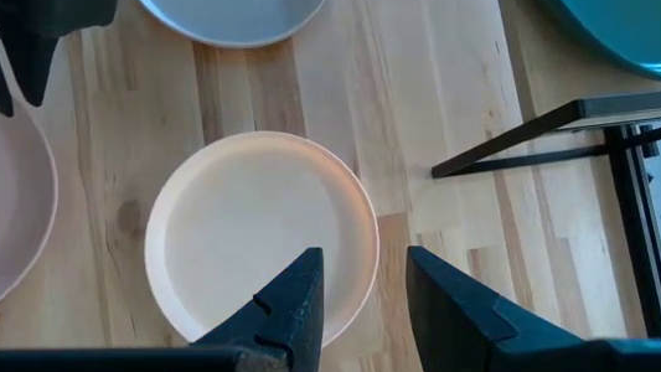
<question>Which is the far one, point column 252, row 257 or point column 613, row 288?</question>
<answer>point column 613, row 288</answer>
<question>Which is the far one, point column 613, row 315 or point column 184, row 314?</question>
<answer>point column 613, row 315</answer>
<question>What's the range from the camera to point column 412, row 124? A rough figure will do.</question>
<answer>0.38 m, roughly.</answer>
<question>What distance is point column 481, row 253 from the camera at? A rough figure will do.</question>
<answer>That's 0.38 m.</answer>
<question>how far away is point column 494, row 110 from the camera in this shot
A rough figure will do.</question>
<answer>The depth is 0.40 m.</answer>
